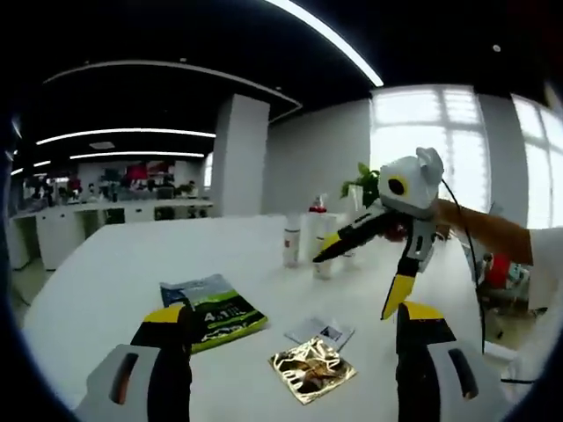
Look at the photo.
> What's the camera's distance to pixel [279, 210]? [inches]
139.7 inches
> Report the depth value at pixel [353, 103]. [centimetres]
233.3 centimetres
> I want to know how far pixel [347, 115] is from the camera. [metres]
2.434 metres
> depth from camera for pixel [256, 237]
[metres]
0.617 metres
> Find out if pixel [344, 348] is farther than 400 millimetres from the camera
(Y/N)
N
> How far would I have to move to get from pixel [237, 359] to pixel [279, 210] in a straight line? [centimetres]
343.0 centimetres
